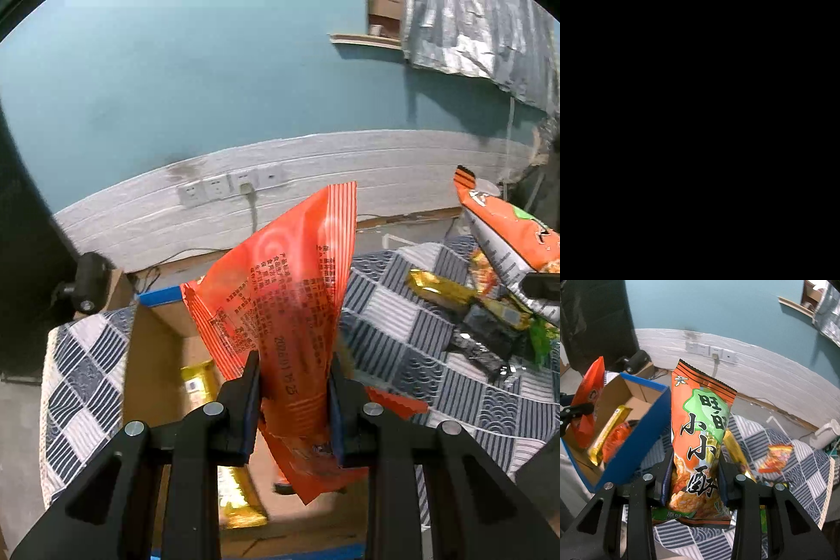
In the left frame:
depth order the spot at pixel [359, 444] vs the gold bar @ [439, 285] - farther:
the gold bar @ [439, 285]
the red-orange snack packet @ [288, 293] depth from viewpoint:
0.10 metres
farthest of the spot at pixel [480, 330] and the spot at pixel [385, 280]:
the spot at pixel [385, 280]
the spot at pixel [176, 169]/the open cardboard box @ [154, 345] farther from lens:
the spot at pixel [176, 169]
